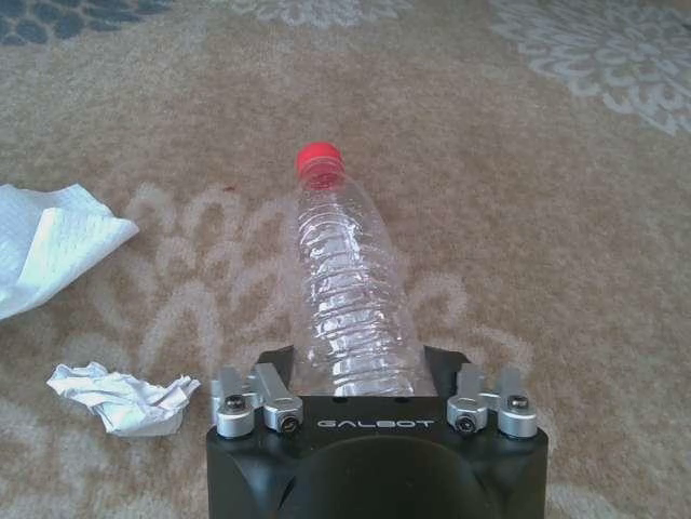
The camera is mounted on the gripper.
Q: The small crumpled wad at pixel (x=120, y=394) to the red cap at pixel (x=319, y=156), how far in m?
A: 0.189
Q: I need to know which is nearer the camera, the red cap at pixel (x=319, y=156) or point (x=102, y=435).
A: point (x=102, y=435)
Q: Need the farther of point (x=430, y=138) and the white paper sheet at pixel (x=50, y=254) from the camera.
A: point (x=430, y=138)
